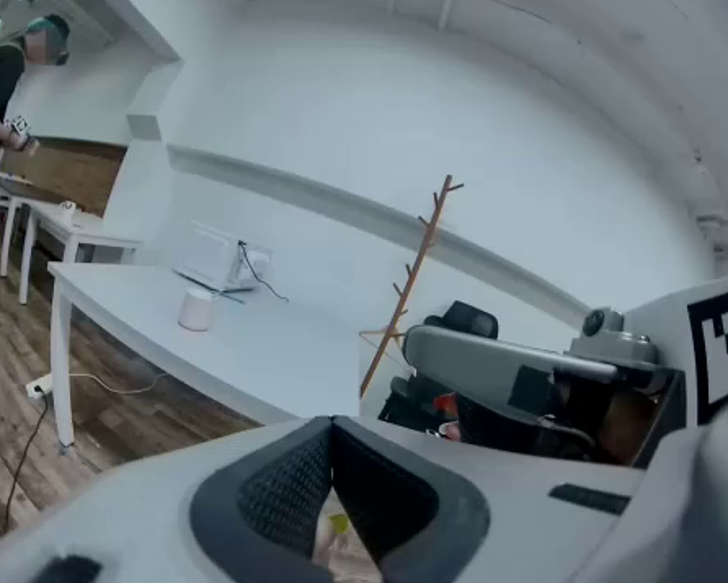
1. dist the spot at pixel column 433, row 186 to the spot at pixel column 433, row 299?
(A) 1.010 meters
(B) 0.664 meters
(B)
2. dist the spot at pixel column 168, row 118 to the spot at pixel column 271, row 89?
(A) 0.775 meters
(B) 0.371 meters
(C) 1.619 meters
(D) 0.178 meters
(A)
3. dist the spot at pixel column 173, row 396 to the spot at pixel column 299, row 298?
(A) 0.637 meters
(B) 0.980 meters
(B)
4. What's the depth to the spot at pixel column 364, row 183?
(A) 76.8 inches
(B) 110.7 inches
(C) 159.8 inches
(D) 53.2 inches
(D)
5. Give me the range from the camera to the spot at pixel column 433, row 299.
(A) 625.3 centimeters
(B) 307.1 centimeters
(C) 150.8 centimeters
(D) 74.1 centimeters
(C)
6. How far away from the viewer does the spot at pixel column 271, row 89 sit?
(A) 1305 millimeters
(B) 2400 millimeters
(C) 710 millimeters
(A)
